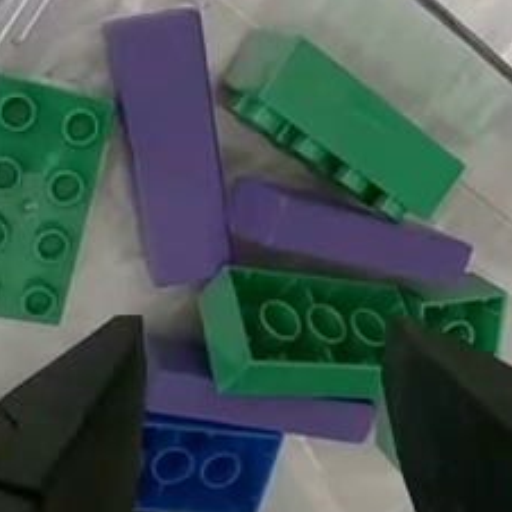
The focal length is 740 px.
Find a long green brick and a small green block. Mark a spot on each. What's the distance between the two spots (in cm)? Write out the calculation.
Long green brick: at (300, 100), depth ≈ 18.6 cm
Small green block: at (44, 134), depth ≈ 18.7 cm
Offset across the image ≈ 6.6 cm
Depth offset = 18.7 - 18.6 = 0.1 cm
Straight-line distance = √(offset across the image² + depth offset²) = √(6.6² + 0.1²) = 6.6 cm
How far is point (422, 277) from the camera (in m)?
0.218
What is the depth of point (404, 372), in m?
0.093
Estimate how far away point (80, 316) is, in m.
0.229
